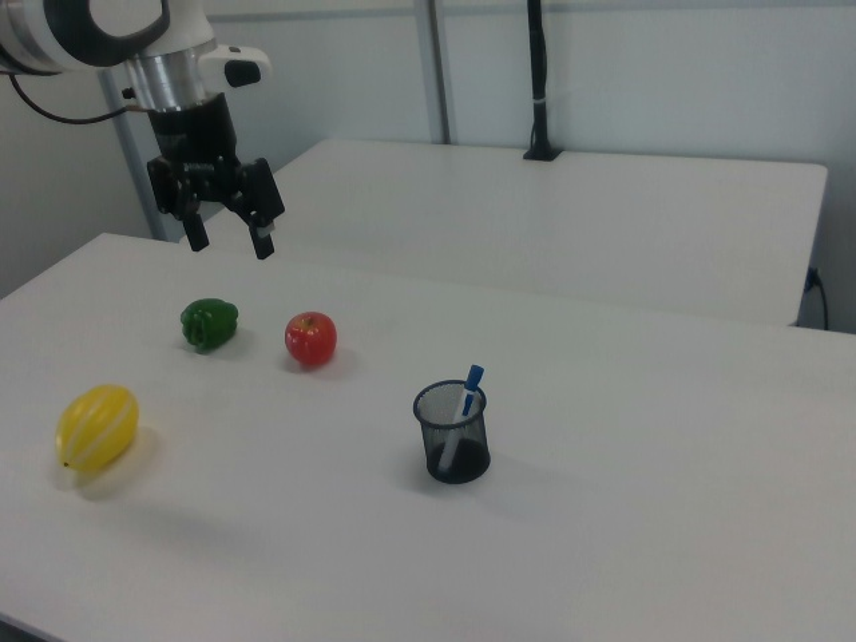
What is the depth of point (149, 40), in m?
0.69
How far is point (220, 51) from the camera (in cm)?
75.9
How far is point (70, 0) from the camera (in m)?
0.62
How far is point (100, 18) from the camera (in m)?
0.64
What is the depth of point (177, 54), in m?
0.73
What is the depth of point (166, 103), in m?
0.75
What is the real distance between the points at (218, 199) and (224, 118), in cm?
8.1
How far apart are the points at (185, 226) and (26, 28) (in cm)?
27.1
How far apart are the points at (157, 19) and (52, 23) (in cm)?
8.6
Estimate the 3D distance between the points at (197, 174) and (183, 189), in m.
0.03
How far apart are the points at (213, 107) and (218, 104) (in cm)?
0.8
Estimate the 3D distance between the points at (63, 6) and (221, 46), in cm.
17.8
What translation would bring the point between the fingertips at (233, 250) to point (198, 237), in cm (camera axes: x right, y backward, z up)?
-4.1, -1.2, 1.6
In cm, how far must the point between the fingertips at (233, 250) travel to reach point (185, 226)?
5.8
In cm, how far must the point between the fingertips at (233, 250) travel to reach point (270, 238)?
5.9
